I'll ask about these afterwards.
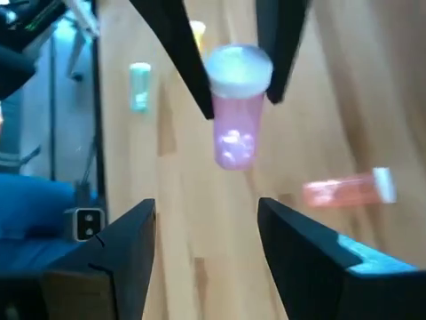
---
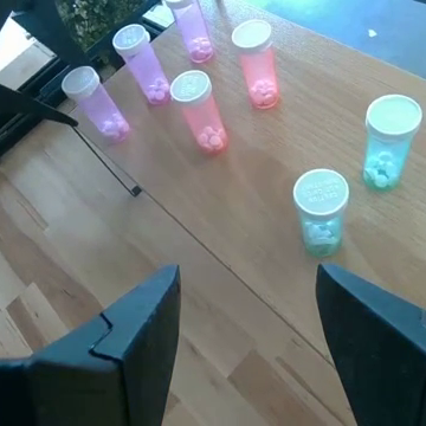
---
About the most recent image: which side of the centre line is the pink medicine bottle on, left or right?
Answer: left
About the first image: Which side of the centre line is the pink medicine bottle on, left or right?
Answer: right
